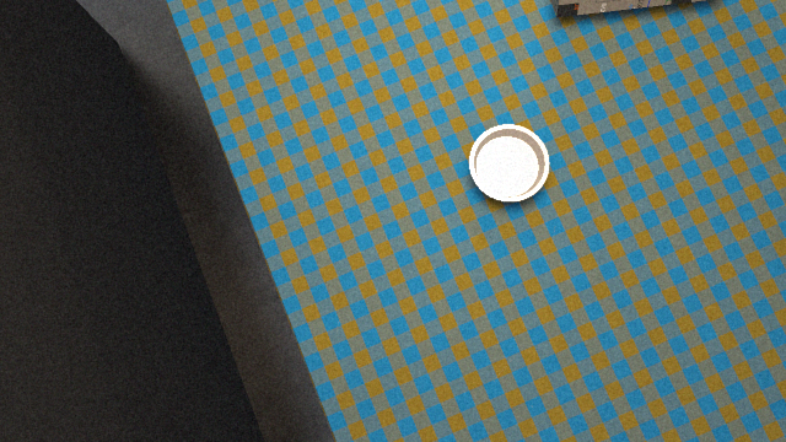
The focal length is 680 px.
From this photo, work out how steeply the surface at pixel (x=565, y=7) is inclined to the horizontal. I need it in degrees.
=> Roughly 64 deg.
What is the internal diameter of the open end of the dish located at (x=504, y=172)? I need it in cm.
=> Roughly 7.0cm.
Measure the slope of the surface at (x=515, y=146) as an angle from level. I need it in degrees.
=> Roughly 1 deg.
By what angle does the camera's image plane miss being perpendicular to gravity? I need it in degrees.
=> Roughly 10 deg.
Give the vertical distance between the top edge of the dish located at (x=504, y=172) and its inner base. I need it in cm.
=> Roughly 1.5cm.
